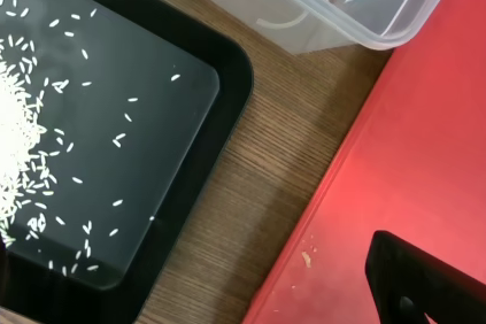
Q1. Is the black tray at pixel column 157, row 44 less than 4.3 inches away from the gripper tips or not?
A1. no

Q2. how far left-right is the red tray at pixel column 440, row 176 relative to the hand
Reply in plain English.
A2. Estimate: 7.4 inches right.

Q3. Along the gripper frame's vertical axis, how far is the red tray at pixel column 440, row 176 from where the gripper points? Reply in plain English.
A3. It's 3.5 inches down.

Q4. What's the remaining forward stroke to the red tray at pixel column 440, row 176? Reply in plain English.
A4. The red tray at pixel column 440, row 176 is 6.3 inches ahead.

